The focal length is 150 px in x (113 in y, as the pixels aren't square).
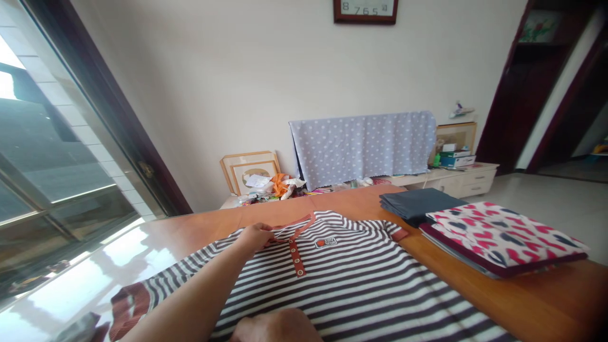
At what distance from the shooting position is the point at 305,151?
3.860 feet

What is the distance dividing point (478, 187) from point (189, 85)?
306.1 centimetres

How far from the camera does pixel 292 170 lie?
1.421 meters

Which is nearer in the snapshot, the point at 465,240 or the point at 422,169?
the point at 465,240

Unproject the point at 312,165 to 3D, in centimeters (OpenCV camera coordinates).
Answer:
(5.5, -11.0, 122.4)

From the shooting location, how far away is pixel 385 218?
1.742 feet

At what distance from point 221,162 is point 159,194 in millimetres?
511

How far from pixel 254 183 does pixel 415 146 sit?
5.136 ft

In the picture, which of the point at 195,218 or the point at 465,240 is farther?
the point at 195,218

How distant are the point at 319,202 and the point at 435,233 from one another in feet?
1.267

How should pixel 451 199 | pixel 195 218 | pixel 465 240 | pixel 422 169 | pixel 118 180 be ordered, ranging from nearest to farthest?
pixel 465 240, pixel 451 199, pixel 195 218, pixel 118 180, pixel 422 169

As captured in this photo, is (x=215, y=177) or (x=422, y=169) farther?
(x=422, y=169)

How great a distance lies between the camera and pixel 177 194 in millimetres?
1170

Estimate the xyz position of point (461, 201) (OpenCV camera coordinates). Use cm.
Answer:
(49.3, 11.1, 48.2)

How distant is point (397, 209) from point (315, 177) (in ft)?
2.764

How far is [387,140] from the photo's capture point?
52.49 inches

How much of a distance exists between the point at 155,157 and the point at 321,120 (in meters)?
1.223

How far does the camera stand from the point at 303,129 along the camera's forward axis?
3.622 ft

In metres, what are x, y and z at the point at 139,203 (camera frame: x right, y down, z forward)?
(-1.316, 0.298, 1.204)

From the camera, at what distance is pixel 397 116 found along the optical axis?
1274 millimetres

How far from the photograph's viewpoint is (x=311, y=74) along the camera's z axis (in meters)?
1.280

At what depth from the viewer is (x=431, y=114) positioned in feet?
4.404

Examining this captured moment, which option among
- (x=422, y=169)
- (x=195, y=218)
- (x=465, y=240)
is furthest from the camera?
(x=422, y=169)
